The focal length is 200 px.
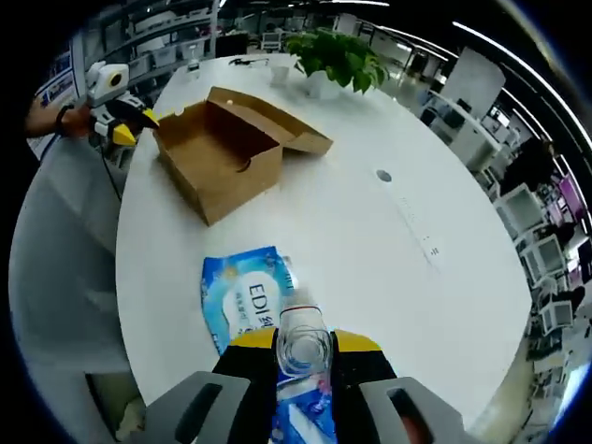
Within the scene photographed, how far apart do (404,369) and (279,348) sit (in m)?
0.277

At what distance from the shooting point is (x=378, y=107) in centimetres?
71.9

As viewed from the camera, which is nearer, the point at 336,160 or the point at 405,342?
the point at 405,342

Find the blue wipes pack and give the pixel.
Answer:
(250, 306)

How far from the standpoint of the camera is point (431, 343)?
0.775 feet

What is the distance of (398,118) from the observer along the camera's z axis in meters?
0.707

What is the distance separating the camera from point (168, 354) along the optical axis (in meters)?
0.185

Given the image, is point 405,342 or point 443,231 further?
point 443,231

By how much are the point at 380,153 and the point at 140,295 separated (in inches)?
24.45

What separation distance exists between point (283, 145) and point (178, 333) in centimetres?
32.0

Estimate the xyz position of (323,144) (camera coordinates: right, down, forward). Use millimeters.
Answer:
(52, -155, 369)

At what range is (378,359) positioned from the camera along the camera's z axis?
6.4 centimetres

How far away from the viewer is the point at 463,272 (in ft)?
1.066

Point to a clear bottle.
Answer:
(301,336)

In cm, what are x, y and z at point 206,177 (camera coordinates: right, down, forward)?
(-17.6, -9.0, 35.5)

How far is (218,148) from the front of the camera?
1.338ft

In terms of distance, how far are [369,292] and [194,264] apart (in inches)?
10.68

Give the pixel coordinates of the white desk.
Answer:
[369, 240]

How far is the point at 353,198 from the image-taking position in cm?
37.9

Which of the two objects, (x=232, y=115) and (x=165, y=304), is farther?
(x=232, y=115)
